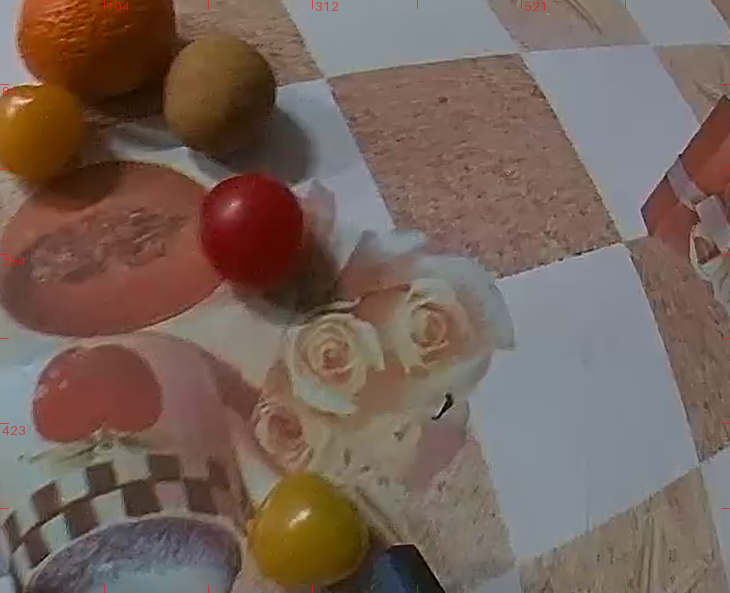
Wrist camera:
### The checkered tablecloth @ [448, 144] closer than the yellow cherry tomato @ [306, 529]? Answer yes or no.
no

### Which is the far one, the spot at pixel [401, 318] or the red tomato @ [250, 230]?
spot at pixel [401, 318]

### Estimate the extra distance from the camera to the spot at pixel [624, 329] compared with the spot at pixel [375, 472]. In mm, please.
32

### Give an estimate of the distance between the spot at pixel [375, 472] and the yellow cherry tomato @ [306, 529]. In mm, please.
28

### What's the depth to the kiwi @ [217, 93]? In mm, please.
137

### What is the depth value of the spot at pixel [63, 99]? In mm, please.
132

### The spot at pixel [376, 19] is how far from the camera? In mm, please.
185

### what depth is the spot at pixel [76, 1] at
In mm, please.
128

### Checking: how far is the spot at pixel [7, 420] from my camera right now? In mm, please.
121

